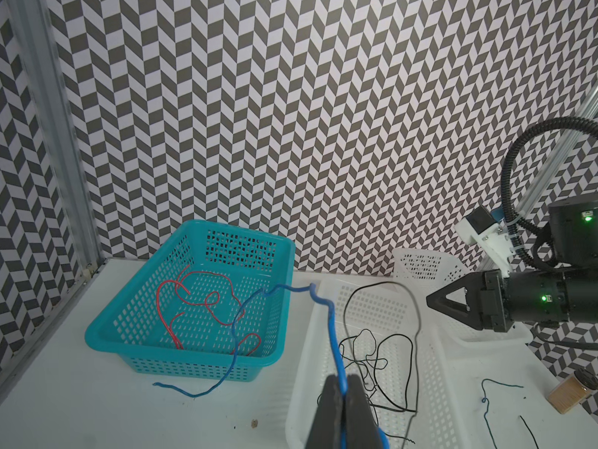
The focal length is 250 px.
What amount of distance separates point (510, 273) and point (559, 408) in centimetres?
49.9

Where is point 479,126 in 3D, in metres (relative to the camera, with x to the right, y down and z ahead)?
(0.476, -0.243, 0.618)

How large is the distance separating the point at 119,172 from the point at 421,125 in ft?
2.27

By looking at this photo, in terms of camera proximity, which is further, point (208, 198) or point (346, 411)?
point (208, 198)

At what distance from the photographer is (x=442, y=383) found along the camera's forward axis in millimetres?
409

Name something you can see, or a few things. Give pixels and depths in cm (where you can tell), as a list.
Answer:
- teal basket [191, 369]: 42.7 cm
- blue cable [331, 323]

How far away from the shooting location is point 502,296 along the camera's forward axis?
0.807ft

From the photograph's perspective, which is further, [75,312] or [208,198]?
[208,198]

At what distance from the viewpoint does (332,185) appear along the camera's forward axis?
66.4 centimetres

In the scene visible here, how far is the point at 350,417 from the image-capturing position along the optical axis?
0.07 metres

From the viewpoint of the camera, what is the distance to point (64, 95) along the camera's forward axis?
517mm

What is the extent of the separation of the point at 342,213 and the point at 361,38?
14.64 inches

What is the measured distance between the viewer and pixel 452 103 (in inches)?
23.03

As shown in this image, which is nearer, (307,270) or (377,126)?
(377,126)

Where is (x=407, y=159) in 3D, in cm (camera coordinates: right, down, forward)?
(29.2, -16.1, 64.4)

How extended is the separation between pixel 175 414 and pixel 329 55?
0.65 metres

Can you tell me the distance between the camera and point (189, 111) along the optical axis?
1.818 ft

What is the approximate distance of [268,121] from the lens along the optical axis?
0.57 meters
